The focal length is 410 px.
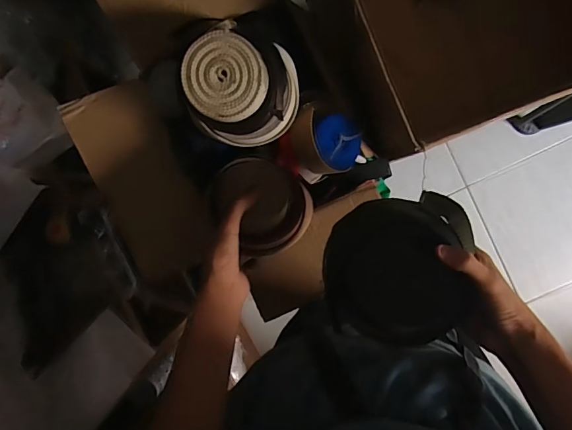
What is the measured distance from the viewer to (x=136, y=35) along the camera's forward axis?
54.8 centimetres

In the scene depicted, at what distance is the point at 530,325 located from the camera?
0.365 meters

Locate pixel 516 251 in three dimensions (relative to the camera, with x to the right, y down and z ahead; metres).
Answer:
(0.706, 0.110, 1.266)

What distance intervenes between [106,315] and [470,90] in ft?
2.417

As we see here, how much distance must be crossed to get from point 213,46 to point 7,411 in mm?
358

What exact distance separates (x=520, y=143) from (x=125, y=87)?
111.4 centimetres

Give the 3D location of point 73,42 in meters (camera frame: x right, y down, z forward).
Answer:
(-0.483, -0.391, 0.941)

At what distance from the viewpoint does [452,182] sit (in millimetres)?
1247

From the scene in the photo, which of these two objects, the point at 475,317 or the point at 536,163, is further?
the point at 536,163

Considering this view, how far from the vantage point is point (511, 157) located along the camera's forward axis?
1.224 m

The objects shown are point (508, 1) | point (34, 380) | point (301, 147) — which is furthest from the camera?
point (508, 1)

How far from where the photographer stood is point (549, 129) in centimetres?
119.0

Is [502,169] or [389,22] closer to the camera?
[389,22]

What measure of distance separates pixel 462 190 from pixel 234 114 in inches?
41.00

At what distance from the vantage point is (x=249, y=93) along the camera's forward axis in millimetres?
388

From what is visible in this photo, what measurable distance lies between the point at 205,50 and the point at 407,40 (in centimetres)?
55.3

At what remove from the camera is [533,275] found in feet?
4.147

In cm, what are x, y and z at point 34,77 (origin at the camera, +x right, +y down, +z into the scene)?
(-39.6, -21.6, 65.2)

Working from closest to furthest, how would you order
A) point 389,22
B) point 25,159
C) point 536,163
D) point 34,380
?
1. point 34,380
2. point 25,159
3. point 389,22
4. point 536,163

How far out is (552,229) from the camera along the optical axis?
49.59 inches

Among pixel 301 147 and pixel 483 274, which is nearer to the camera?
pixel 483 274

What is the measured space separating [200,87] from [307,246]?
0.265 m

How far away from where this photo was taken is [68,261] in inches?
24.00
